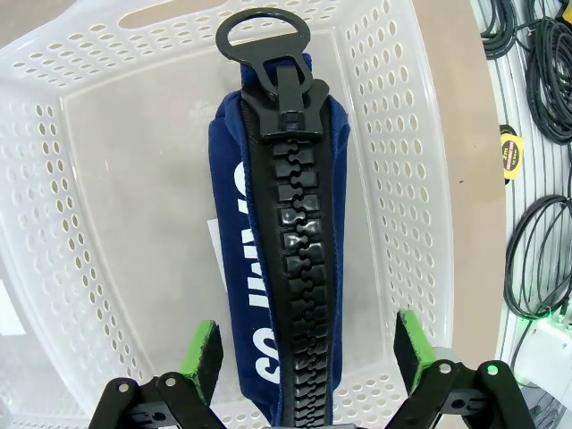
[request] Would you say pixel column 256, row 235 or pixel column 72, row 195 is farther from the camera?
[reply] Pixel column 72, row 195
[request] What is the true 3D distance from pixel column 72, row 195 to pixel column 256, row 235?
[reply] 138 mm
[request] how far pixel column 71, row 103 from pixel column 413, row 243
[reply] 224 mm
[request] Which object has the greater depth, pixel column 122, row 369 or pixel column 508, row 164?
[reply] Pixel column 508, row 164
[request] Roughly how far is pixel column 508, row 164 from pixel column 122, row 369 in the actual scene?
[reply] 458 mm
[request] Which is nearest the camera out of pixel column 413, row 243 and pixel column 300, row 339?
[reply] Pixel column 300, row 339
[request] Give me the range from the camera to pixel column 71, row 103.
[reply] 165 mm
